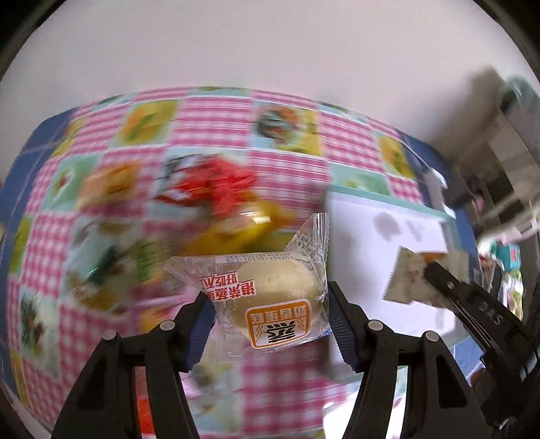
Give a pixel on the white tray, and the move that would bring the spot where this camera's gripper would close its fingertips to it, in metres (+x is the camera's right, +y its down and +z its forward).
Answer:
[388, 236], offset (0.175, -0.027, 0.138)

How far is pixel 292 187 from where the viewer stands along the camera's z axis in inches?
10.73

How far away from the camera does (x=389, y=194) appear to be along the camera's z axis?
30.7 cm

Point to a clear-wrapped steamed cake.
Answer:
(270, 297)

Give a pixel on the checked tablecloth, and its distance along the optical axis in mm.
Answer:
(209, 115), 296 mm

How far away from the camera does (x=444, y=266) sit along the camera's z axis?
0.14 metres

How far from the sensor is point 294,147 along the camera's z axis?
0.995ft

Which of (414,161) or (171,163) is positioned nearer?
(171,163)

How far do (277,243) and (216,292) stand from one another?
145 mm

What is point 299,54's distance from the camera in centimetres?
27.2

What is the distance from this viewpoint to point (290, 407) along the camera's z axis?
0.17 meters

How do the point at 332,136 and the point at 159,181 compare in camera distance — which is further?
the point at 332,136

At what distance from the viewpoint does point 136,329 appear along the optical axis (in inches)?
6.75

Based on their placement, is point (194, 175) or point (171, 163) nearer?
point (194, 175)

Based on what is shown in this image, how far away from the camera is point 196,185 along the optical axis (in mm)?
202

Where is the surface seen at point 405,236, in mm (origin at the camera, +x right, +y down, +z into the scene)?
(215, 8, 276)

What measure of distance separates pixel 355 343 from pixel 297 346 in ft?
0.50

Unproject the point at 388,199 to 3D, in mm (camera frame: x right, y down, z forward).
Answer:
(176, -48, 267)

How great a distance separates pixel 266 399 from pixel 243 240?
0.568ft

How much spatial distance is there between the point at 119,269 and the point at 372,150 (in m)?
0.45
